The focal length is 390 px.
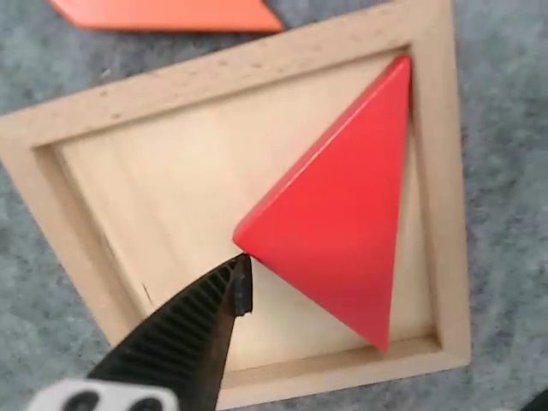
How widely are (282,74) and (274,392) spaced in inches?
4.63

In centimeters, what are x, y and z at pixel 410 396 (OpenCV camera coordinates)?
(5.5, 8.2, 16.6)

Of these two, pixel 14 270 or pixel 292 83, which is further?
pixel 14 270

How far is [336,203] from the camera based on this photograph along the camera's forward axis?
116 mm

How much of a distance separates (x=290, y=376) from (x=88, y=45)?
5.09 inches

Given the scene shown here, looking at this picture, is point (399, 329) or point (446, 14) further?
point (399, 329)

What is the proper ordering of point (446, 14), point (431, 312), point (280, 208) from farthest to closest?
1. point (431, 312)
2. point (280, 208)
3. point (446, 14)

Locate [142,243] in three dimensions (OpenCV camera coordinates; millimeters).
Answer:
(-47, 13, 130)

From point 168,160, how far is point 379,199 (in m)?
0.07

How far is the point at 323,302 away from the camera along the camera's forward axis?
13.0cm

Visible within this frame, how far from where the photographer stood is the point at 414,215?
0.13 meters

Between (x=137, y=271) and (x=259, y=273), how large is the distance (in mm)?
42

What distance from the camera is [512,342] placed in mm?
154

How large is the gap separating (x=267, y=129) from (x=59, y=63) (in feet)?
0.20

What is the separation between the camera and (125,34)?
4.09 inches

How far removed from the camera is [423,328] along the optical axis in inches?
5.85

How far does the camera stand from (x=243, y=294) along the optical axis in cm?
11.3

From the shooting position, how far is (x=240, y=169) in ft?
0.39

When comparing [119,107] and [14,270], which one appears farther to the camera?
[14,270]

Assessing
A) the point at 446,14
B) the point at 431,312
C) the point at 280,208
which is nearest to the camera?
the point at 446,14

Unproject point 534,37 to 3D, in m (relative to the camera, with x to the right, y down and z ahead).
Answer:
(0.069, -0.046, 0.106)

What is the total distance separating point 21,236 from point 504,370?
0.626 feet

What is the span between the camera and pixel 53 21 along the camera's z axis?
0.10 m
